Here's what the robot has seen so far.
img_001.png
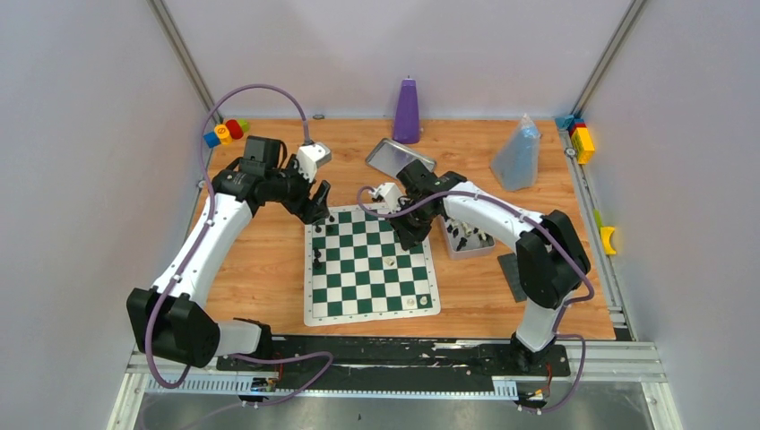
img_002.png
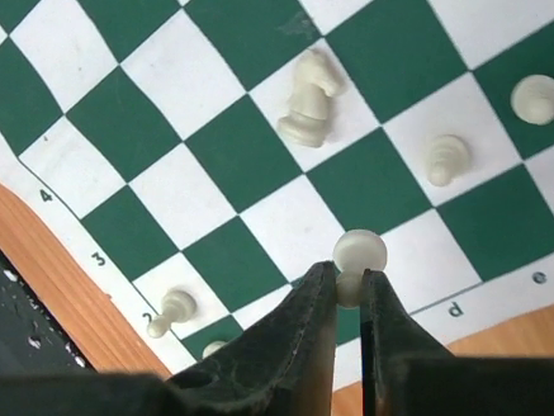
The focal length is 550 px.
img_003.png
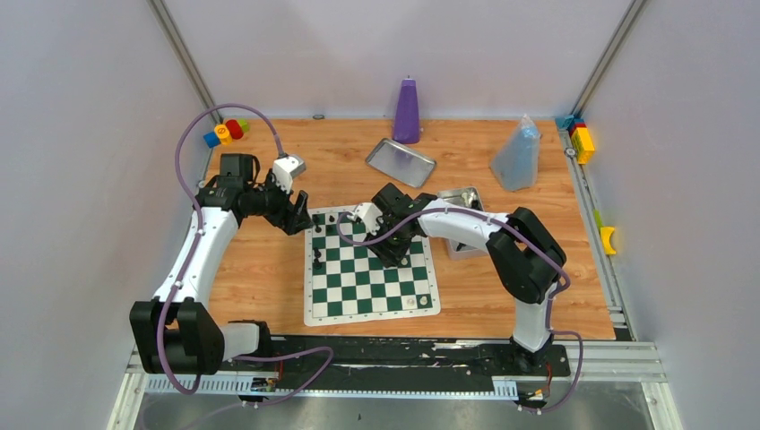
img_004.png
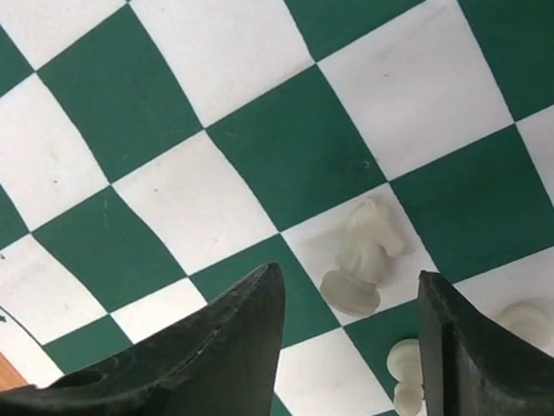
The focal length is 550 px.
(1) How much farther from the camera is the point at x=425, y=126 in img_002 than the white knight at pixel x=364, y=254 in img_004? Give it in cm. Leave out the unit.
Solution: 3.8
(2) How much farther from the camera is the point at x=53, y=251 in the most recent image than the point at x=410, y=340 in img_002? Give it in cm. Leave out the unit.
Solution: 10.5
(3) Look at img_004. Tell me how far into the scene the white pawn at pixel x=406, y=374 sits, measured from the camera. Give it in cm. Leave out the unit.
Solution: 16.6
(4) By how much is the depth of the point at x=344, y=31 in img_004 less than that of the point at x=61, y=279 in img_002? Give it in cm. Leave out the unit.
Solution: 16.0
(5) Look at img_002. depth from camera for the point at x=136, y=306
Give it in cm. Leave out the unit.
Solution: 28.0
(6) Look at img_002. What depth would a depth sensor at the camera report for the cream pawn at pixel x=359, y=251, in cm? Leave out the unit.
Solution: 15.4
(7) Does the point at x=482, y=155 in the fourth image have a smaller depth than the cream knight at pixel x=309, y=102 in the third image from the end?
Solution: Yes
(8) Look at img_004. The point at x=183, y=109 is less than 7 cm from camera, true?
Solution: No
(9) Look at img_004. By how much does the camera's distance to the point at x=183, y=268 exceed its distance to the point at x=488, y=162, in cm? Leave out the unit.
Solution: 4.5
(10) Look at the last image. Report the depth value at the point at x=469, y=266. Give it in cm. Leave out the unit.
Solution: 15.0
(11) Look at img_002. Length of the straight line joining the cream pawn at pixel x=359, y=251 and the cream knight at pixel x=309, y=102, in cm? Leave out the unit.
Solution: 6.3
